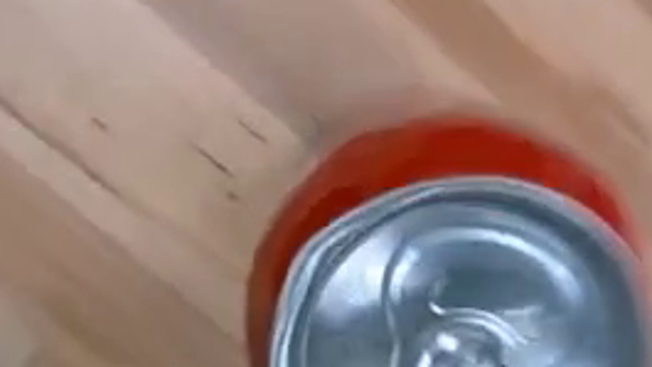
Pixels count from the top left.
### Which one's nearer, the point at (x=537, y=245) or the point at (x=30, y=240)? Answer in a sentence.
Of the point at (x=537, y=245) and the point at (x=30, y=240), the lower depth value goes to the point at (x=537, y=245).

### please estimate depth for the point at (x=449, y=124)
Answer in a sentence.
Along the camera's viewing axis, the point at (x=449, y=124) is 222 millimetres out.

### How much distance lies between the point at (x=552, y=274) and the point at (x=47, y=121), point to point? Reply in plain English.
Straight-line distance, the point at (x=552, y=274) to the point at (x=47, y=121): 164 millimetres.

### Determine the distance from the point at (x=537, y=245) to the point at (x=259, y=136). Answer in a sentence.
Measured in 3D, the distance from the point at (x=537, y=245) to the point at (x=259, y=136) is 132 millimetres.

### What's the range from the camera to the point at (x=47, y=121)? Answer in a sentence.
The z-distance from the camera to the point at (x=47, y=121) is 228 millimetres.

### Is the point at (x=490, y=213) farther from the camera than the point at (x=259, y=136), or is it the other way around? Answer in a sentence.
Seen from the camera, of the point at (x=490, y=213) and the point at (x=259, y=136) the further one is the point at (x=259, y=136).

